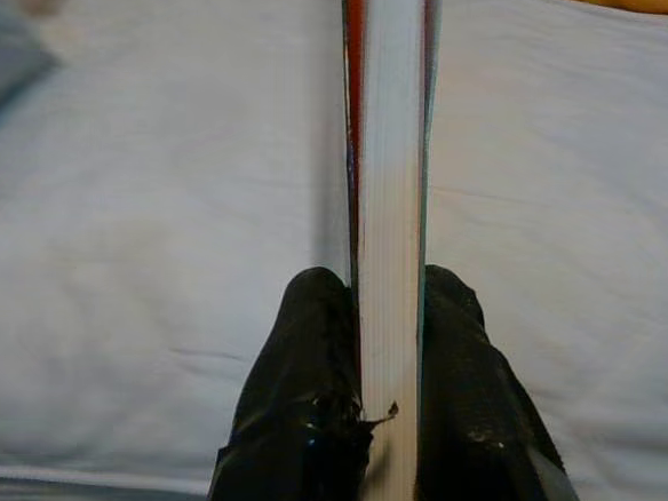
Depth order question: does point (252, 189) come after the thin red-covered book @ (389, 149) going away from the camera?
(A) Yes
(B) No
A
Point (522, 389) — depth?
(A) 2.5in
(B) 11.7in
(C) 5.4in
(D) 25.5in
A
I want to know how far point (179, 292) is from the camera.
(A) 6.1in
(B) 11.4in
B
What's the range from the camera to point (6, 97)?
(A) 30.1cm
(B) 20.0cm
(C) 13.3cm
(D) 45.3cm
D
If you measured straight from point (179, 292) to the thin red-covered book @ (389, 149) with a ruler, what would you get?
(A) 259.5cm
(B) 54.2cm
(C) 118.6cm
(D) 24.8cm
D
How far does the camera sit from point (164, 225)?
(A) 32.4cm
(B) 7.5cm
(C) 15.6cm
A
